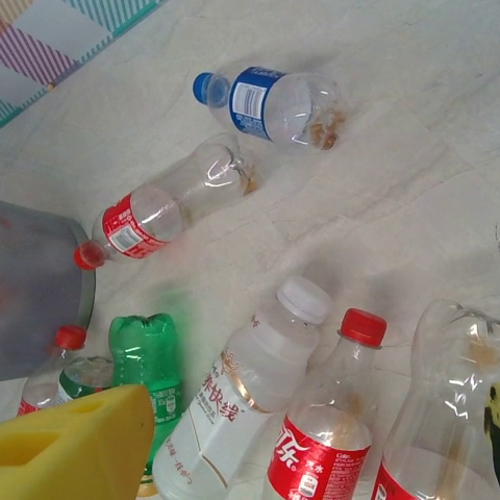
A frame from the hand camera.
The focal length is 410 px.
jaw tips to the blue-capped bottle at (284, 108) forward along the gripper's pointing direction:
10.3 in.
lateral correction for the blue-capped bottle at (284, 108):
Left: 0.9 in.
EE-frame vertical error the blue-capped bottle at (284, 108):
Up: 1.3 in.
